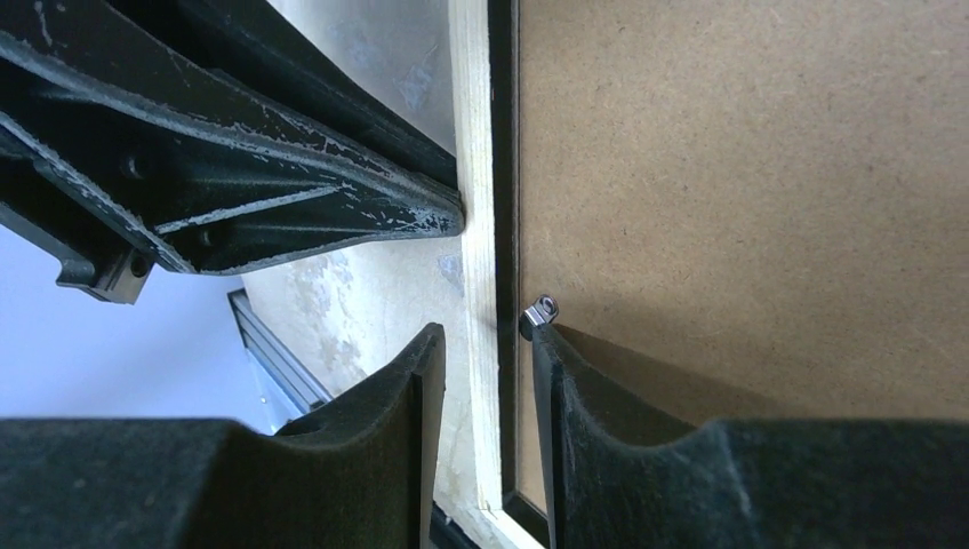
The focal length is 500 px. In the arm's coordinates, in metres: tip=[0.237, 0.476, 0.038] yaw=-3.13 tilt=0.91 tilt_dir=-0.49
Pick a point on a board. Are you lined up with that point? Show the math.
Board: at (743, 172)
Going straight down, the gripper lands at: (507, 323)
Gap right in the image ≈ 0.056 m
Gap up in the image ≈ 0.059 m
Image right, in the arm's axes = (cos(yaw), sin(yaw)) = (cos(-3.13), sin(-3.13)) = (-1.000, -0.012)
Image up, in the arm's axes = (-sin(yaw), cos(yaw)) = (0.012, -1.000)
Move = gap right × image right + gap up × image up = 0.056 × (-1.000, -0.012) + 0.059 × (0.012, -1.000) = (-0.055, -0.060) m
Target = tip + move = (0.237, 0.476) + (-0.055, -0.060) = (0.182, 0.416) m
Length of the move = √((-0.055)² + (-0.060)²) = 0.081 m
Lined up (within 0.02 m)? 0.081 ≥ 0.02, so no
